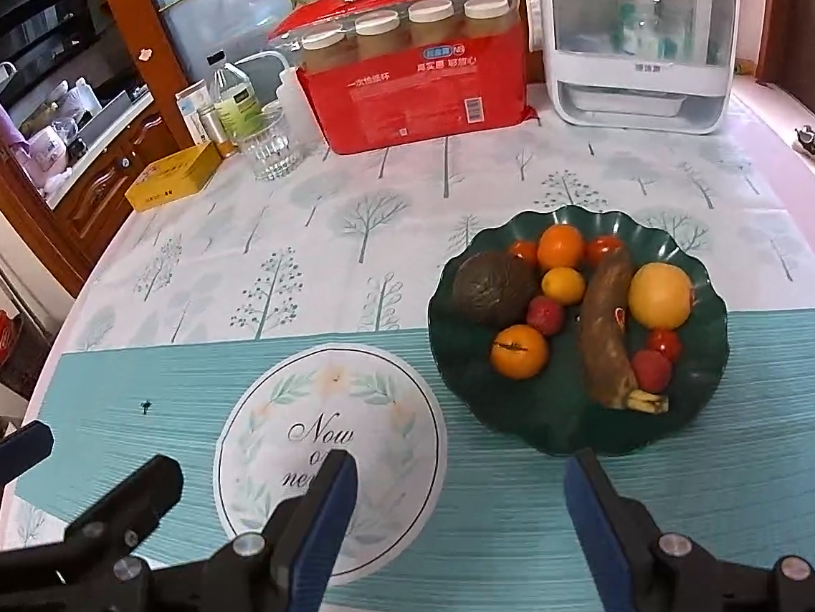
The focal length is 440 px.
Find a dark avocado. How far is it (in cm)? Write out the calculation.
Position in the image: (496, 285)
Opposite edges: (456, 273), (528, 303)
Span in the image = sqrt((528 - 456)**2 + (303 - 273)**2) = 78 px
True span ~ 5.8 cm
Depth = focal length * true span / span in the image = 440 * 5.8 / 78 = 32.7 cm
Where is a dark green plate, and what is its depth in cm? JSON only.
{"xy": [548, 412], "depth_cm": 30.2}
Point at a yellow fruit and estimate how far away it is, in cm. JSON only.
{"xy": [659, 288], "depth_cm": 30.3}
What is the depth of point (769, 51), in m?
1.905
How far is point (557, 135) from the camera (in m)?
0.526
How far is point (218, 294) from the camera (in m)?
0.448
